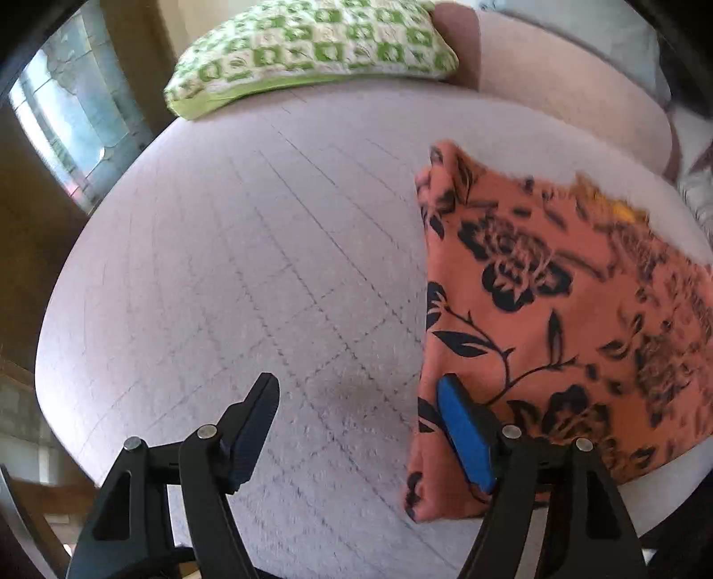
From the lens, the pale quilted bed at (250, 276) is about 18.1 centimetres away.
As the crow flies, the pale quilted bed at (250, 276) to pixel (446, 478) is 16.9 centimetres.
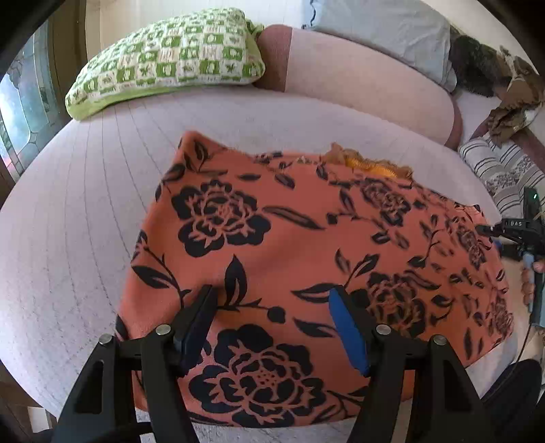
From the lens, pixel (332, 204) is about 18.6 centimetres away.
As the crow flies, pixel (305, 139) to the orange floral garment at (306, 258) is 21.2 centimetres.
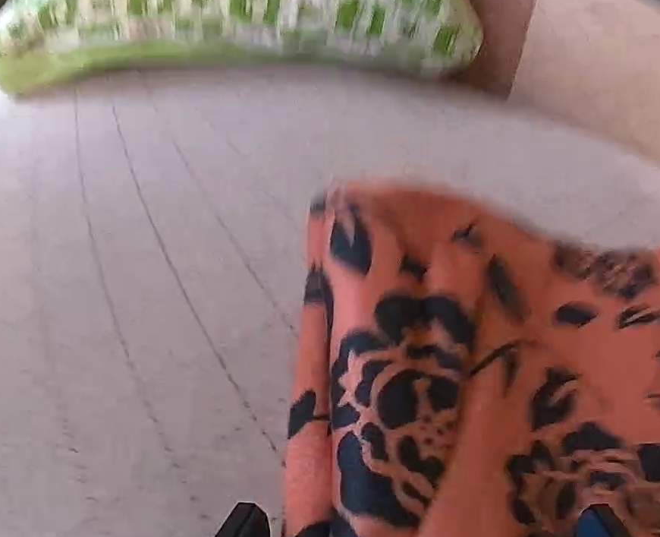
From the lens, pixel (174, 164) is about 29.2 centimetres away.
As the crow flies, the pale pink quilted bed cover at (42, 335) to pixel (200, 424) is 9.4 centimetres.
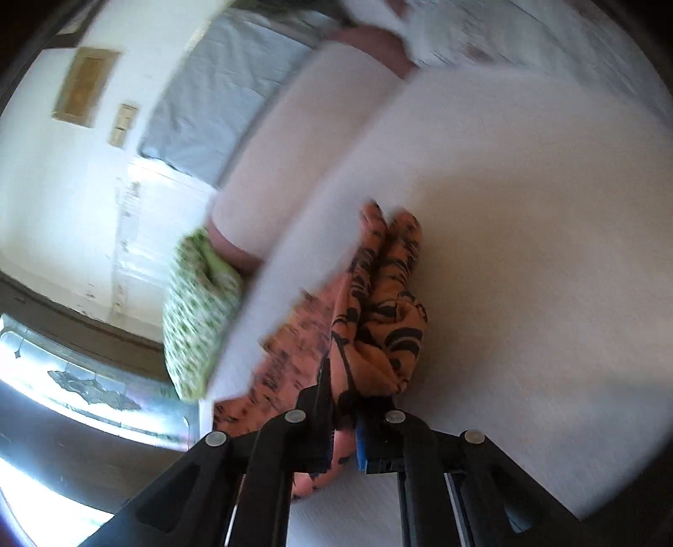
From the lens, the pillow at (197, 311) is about 71.4 centimetres away.
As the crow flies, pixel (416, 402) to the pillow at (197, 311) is 70.5 centimetres.
